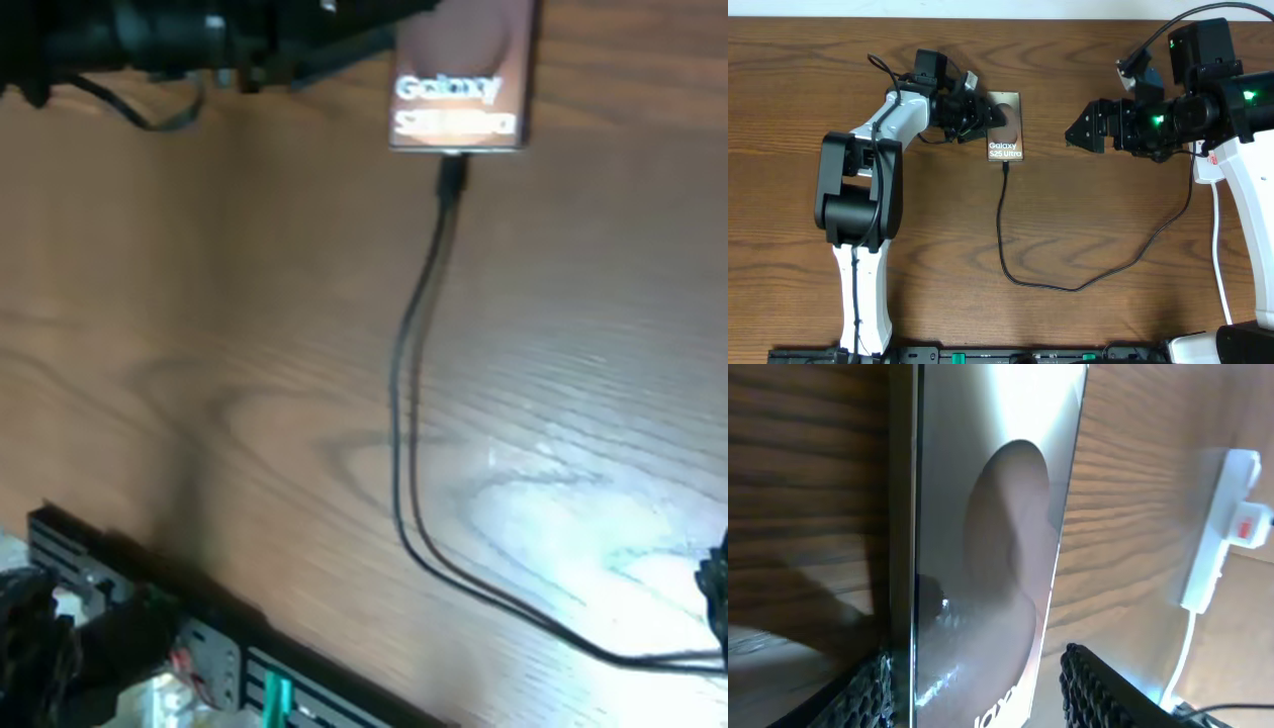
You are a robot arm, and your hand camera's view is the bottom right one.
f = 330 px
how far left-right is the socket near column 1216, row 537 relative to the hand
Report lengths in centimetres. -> right 28.2 cm
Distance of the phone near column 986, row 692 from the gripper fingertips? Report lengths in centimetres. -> 2.7 cm
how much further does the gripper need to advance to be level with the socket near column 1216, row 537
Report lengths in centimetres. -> 28.7 cm
